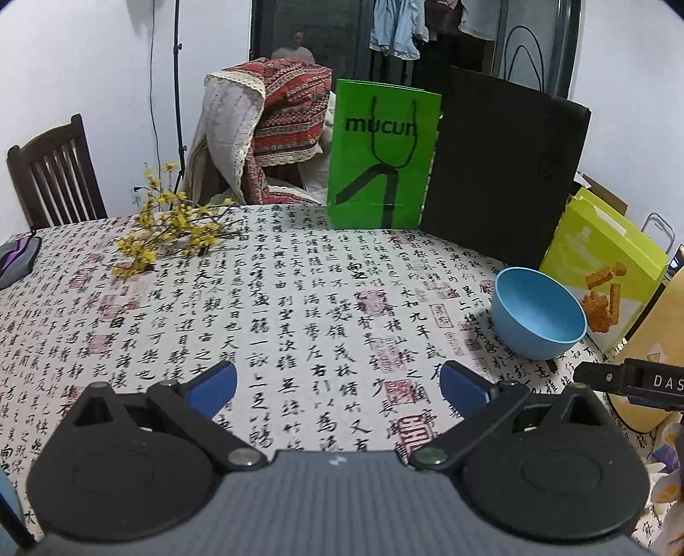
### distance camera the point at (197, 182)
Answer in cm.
114.3 centimeters

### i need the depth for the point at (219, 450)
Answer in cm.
6.1 centimeters

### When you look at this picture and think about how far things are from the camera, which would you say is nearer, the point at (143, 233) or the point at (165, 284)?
the point at (165, 284)

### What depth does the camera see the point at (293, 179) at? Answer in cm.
122.7 centimeters

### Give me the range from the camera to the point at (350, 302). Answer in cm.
44.8 centimeters

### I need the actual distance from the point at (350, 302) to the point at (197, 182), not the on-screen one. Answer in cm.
100.3 centimeters

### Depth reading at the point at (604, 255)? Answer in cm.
38.2 centimeters

